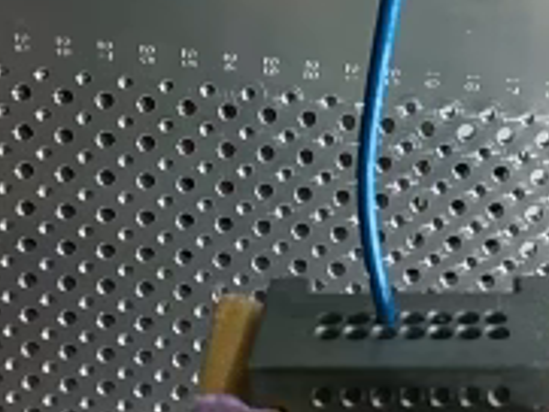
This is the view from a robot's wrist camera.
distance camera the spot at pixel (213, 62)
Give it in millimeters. about 454 millimetres
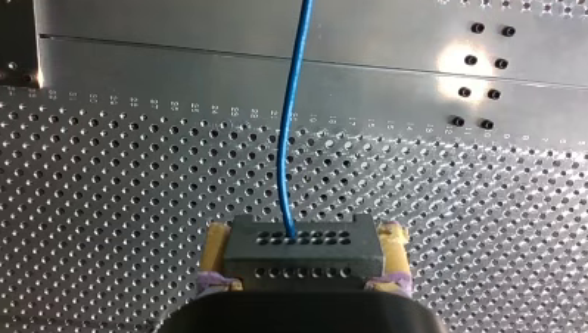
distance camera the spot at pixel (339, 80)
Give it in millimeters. about 440 millimetres
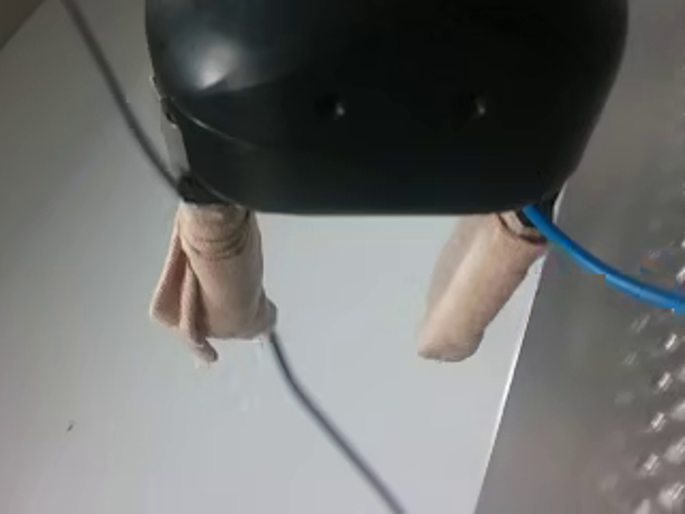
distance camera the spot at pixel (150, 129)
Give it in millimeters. about 1719 millimetres
